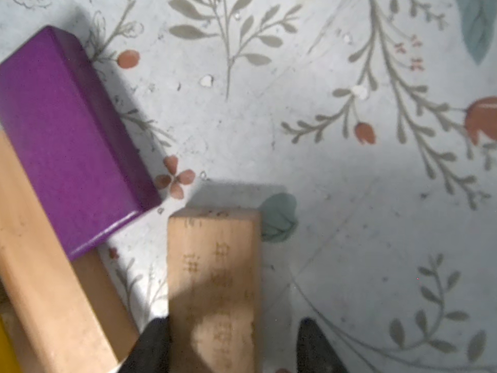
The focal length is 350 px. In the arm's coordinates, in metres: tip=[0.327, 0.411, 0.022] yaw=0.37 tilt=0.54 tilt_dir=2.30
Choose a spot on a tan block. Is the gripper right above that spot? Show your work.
Tan block: pixel (215, 255)
Spot straight below the gripper: (237, 339)
Offset right in the picture ≈ -0.004 m
Offset up in the picture ≈ 0.023 m
Picture right, in the arm's axes = (cos(yaw), sin(yaw)) = (cos(0.37), sin(0.37)) = (0.932, 0.362)
Picture up, in the arm's axes = (-sin(yaw), cos(yaw)) = (-0.362, 0.932)
Move = offset right · picture right + offset up · picture up = -0.004 · (0.932, 0.362) + 0.023 · (-0.362, 0.932) = (-0.012, 0.020) m
Target = tip + move = (0.327, 0.411) + (-0.012, 0.020) = (0.315, 0.431) m
Length of the move = √((-0.012)² + 0.020²) = 0.023 m
Lined up (within 0.02 m)? 0.023 ≥ 0.02, so no
